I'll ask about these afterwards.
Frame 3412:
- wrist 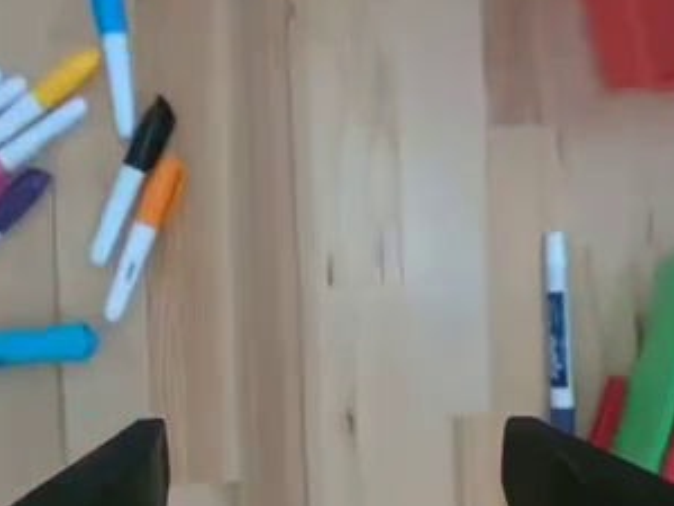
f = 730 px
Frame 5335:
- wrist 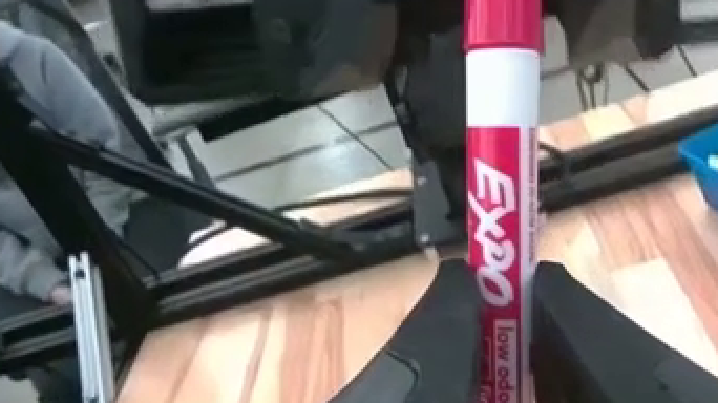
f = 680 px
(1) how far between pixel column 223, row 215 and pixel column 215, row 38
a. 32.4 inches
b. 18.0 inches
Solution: b
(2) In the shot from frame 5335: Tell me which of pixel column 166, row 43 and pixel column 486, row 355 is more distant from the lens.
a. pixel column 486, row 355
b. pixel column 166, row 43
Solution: b
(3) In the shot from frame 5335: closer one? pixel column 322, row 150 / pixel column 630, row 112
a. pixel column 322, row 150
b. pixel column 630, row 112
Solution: b
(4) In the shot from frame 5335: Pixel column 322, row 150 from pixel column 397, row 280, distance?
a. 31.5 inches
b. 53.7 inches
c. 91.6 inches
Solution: c
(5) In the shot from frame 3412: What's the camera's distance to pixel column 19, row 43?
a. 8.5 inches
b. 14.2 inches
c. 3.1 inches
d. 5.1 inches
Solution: b
